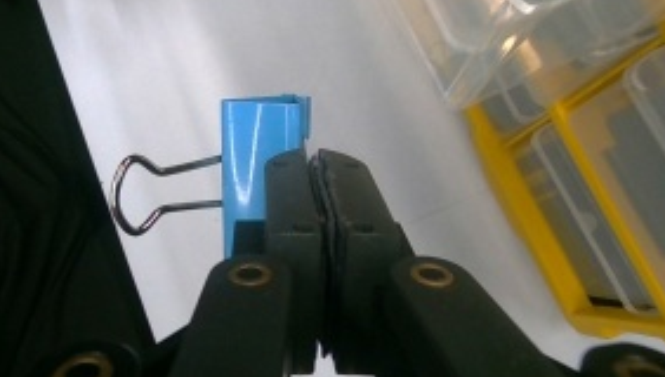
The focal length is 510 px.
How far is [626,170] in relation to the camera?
265 millimetres

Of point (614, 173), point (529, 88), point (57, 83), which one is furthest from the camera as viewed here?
point (57, 83)

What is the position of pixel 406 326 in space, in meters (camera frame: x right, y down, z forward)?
(0.010, 0.019, 0.071)

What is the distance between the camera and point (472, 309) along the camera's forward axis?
7.0cm

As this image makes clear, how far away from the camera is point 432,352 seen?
63 mm

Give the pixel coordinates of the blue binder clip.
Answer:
[258, 173]

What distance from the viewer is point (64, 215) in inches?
17.78

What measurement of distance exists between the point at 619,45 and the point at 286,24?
0.850ft

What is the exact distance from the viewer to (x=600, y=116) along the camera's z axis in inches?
10.45

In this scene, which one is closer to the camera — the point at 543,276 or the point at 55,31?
the point at 543,276

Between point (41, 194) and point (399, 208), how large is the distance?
0.32 m

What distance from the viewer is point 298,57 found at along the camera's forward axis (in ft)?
1.37

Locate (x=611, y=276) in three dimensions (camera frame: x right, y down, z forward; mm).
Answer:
(157, 50, 312)

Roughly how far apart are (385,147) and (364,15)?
0.11 meters

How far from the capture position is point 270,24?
422 millimetres

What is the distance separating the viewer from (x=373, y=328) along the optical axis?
0.285 ft

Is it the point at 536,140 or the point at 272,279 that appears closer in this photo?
the point at 272,279

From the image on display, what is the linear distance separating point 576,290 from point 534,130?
0.12 meters
